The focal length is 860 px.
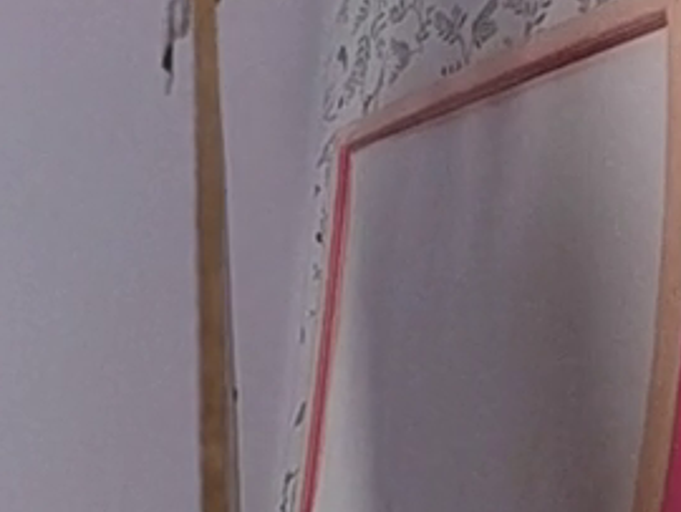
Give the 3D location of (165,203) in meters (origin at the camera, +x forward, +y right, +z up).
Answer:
(0.654, -0.134, 0.042)

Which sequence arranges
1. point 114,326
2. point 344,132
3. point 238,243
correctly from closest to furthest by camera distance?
point 344,132 → point 114,326 → point 238,243

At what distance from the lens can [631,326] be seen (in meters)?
0.326

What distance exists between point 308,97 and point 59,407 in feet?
1.049

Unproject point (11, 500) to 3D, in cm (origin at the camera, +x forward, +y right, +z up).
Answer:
(58.7, -24.4, -18.0)

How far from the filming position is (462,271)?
1.477 feet

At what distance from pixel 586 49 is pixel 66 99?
41.8 cm

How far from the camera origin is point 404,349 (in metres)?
0.495

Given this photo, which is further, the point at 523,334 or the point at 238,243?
the point at 238,243

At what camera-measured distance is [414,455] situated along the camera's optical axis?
0.465m

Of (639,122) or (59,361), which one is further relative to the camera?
(59,361)

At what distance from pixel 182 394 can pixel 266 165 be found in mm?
193

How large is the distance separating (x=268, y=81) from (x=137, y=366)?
0.253m

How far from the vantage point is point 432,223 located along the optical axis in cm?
48.8

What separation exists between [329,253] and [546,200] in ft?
0.784

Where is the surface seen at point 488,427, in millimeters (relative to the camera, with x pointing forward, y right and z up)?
(407, 72, -81)

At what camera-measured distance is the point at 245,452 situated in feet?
2.145

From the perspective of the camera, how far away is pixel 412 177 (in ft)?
1.690

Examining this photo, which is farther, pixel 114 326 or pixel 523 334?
pixel 114 326

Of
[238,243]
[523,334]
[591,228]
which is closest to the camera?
[591,228]

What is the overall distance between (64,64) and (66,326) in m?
0.204

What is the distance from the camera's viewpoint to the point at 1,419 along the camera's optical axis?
1.936ft

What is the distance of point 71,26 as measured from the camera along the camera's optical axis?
63.9 cm
